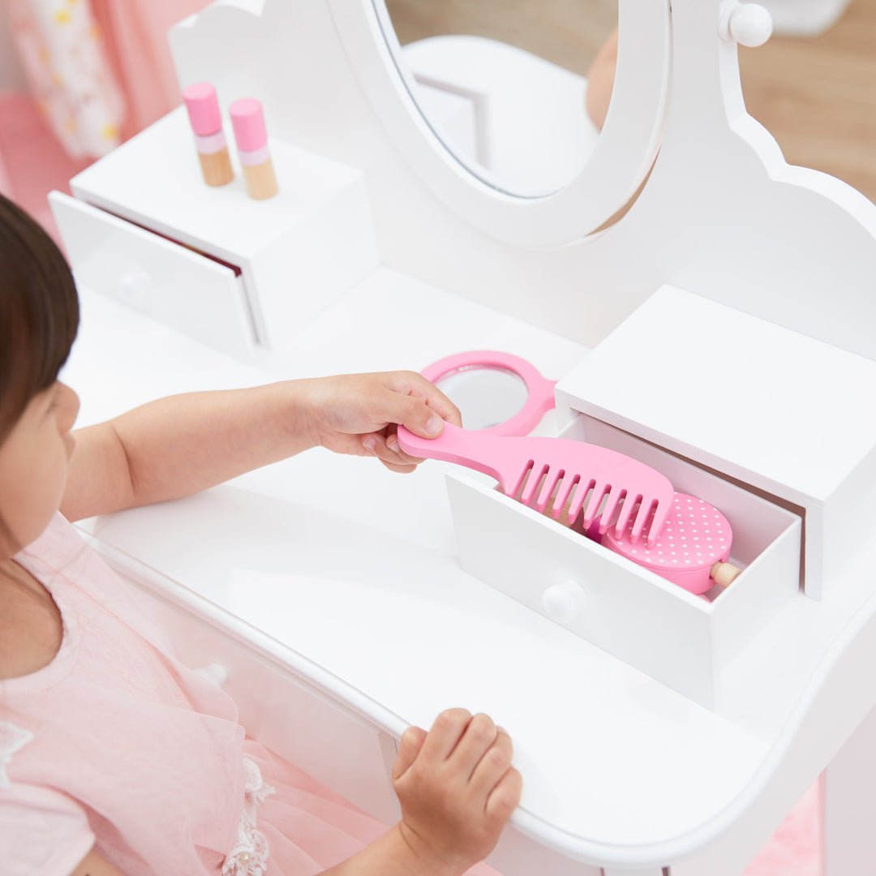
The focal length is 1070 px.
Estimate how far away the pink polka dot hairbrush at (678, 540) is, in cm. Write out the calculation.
Edge pixels: (606, 532), (711, 588)
Real span across the view ≈ 7.2 cm
Apparent span = √((711 − 606)² + (588 − 532)²) = 119 px
Distance from the camera = focal length × real span ÷ apparent span = 1070 × 7.2 ÷ 119 = 64.7 cm
